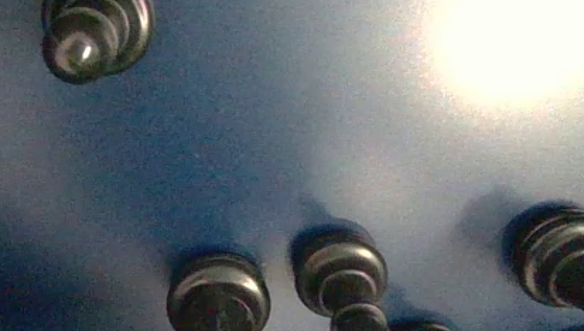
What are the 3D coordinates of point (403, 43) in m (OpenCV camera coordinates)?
(0.016, -0.018, 0.094)

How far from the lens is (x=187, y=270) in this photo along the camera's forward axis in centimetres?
10.4

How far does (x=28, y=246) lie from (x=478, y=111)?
78mm

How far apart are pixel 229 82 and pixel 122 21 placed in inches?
0.82

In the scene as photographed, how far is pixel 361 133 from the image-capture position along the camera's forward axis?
100 mm

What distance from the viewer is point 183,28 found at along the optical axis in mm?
89

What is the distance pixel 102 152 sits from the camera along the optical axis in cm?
9.6

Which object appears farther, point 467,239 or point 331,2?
point 467,239

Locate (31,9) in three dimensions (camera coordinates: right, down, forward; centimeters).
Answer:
(-3.8, -2.3, 8.5)

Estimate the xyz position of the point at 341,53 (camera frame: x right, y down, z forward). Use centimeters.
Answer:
(0.7, -1.7, 9.4)

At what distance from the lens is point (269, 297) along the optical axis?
10.8 centimetres

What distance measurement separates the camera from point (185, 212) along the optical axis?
102 millimetres

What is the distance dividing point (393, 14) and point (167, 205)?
1.83 inches

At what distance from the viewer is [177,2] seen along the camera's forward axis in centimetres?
8.7

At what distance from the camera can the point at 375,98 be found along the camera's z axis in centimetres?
9.8

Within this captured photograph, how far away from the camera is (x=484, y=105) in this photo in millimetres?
100

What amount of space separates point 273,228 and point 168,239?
18 millimetres

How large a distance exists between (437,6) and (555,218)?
0.042 m

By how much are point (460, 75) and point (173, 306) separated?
6.0 cm
